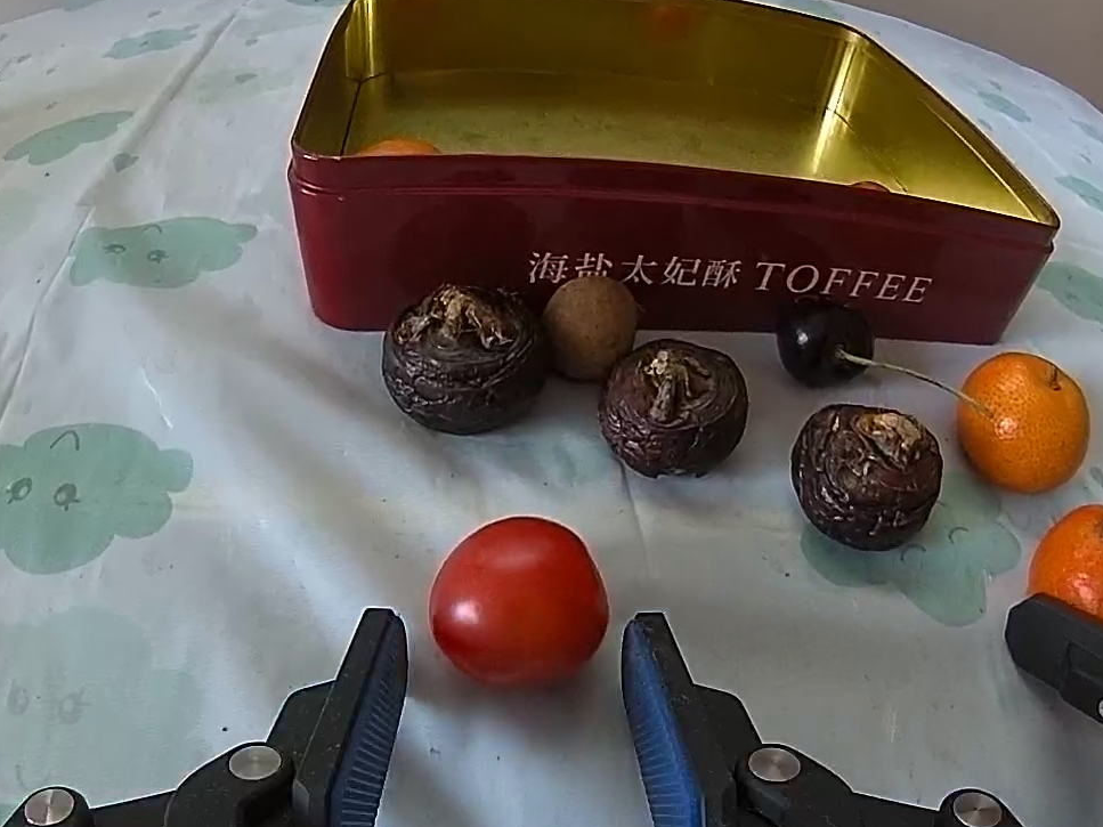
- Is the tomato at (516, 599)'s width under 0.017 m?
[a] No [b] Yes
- a
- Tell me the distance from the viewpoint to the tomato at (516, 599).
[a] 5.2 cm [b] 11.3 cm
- b
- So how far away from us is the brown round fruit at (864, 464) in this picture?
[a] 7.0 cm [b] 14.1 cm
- b
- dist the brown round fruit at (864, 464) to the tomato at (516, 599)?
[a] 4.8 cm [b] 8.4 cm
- b
